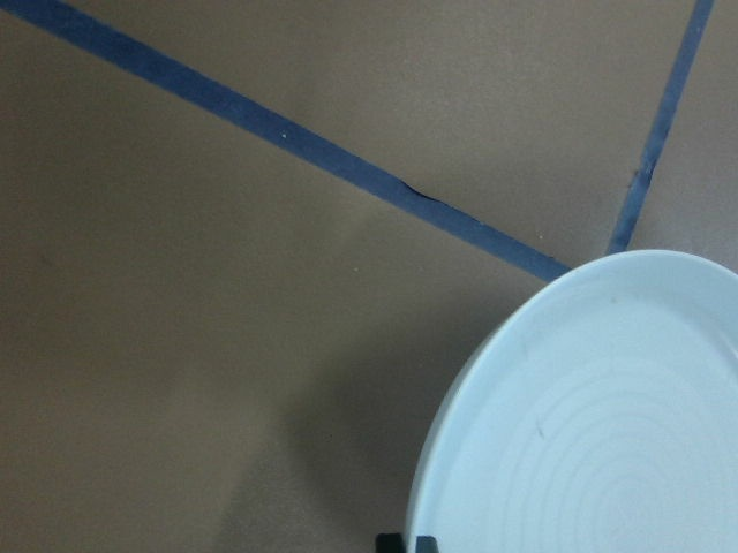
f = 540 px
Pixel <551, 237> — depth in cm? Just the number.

21.8

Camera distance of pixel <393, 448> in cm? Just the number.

19.8

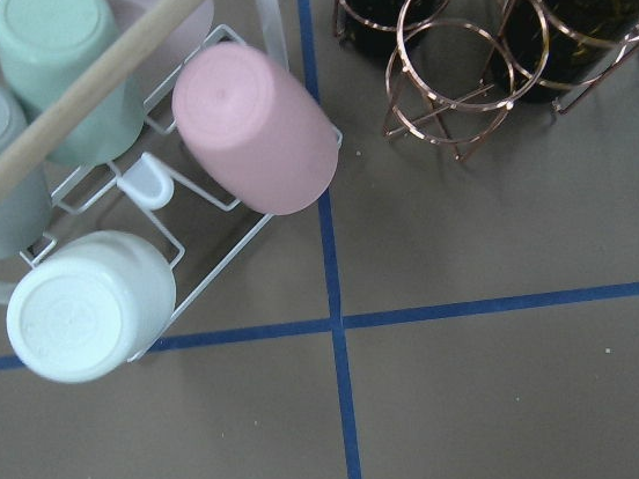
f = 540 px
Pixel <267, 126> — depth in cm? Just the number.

26.4

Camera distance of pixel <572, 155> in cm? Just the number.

41.4

